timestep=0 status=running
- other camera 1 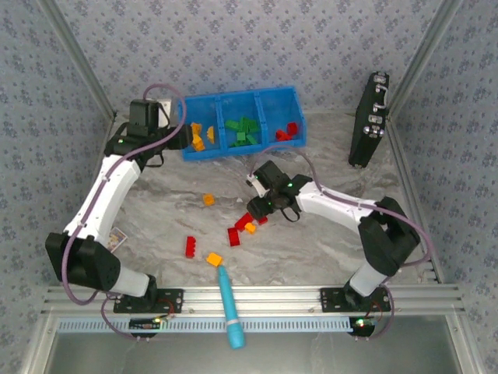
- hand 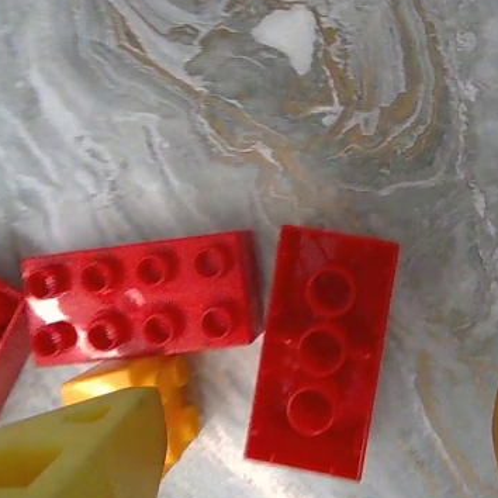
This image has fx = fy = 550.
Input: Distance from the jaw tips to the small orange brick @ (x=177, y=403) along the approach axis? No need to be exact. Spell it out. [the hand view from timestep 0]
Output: Fifty millimetres
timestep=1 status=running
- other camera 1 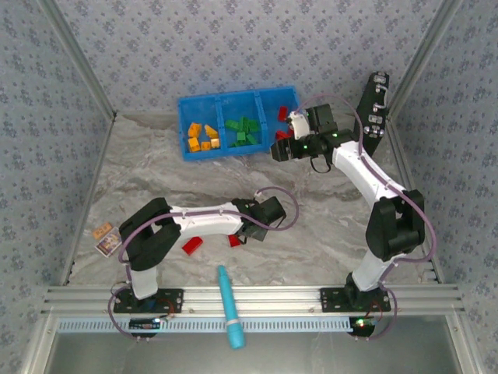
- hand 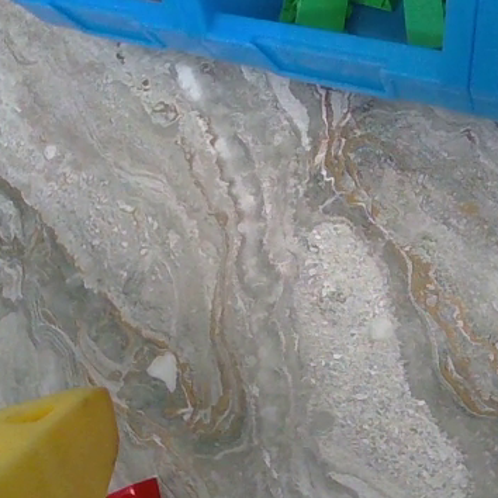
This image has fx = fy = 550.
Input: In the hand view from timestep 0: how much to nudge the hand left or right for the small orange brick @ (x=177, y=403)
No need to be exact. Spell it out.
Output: Left forty-three millimetres
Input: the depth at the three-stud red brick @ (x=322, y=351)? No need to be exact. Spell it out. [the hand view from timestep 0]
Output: One hundred forty-seven millimetres
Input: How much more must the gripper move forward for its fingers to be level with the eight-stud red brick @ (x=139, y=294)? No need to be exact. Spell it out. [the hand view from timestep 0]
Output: Fifty-eight millimetres
